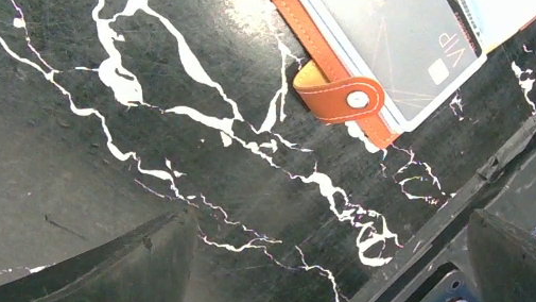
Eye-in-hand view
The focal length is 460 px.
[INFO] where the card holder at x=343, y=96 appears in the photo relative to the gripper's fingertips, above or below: above
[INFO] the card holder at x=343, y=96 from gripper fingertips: 6.3 cm
